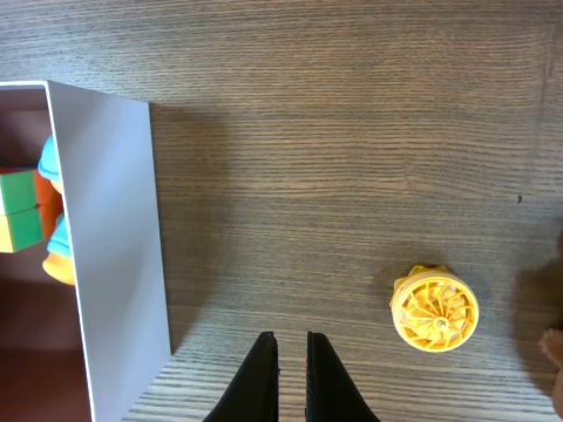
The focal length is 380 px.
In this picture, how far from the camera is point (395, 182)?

24.4 cm

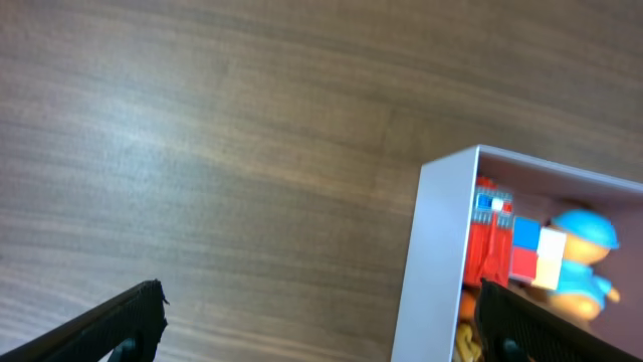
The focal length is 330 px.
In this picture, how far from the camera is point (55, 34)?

29.3 cm

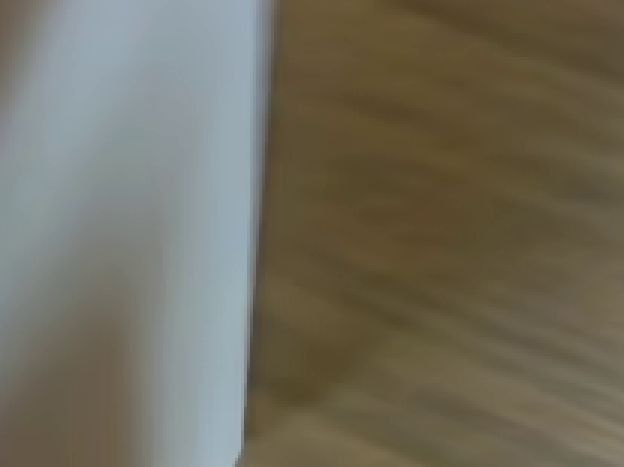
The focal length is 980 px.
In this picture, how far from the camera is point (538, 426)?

15.7 cm

